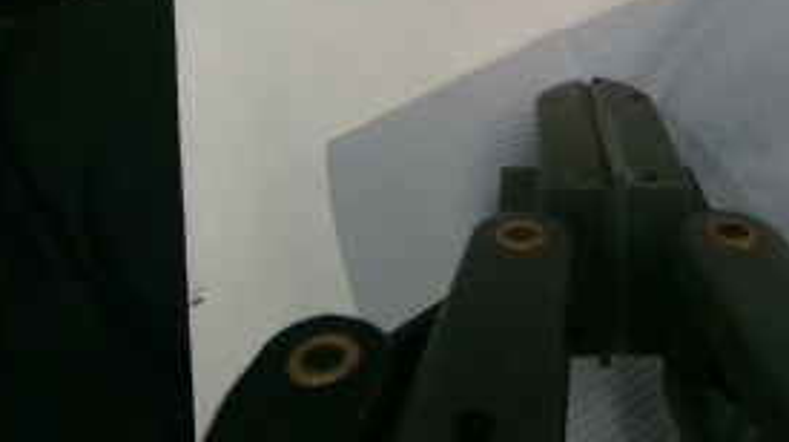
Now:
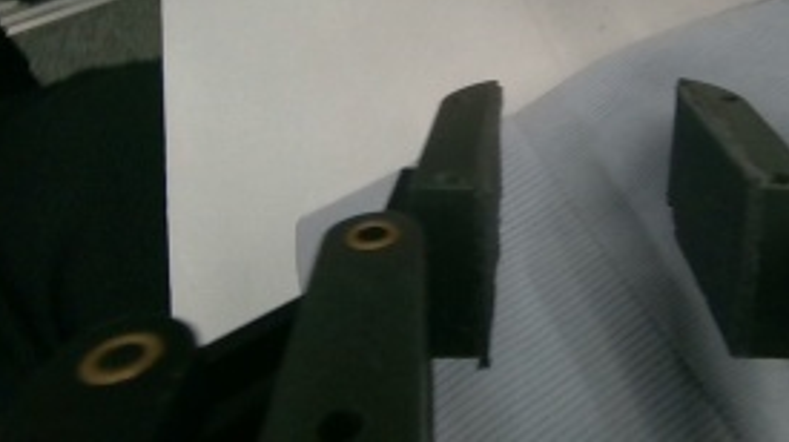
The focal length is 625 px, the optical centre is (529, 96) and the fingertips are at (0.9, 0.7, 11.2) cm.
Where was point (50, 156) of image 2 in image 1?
[76, 68]
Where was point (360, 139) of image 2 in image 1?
[390, 48]
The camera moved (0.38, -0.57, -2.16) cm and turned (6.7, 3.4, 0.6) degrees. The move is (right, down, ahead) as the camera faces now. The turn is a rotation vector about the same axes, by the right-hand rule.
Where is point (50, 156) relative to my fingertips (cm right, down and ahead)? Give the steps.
Same point in image 1: (76, 68)
Lens distortion: small
Without the rotation = (76, 68) rotated by (-6.7, -3.4, -0.6) degrees = (16, 147)
Parallax in x = 16 - 50 = -34 px
Pixels from centre = 16 - 529 = -513 px
Depth = (focal length · move right - pixels from centre · move ahead) / parallax = (625 · 0.38 - (-513) · (-2.16)) / (-34) = (237.5 - 1108.08) / (-34) = -870.58 / (-34) = 25.6 cm
Right of the camera ≈ -19.9 cm
Down from the camera ≈ 2.5 cm
From the fingertips = (right, down, depth) - fingertips = (-19.9, 2.5, 25.6) - (0.9, 0.7, 11.2) = (-20.8, 1.8, 14.4) cm
Is that point where the fingertips would close? no
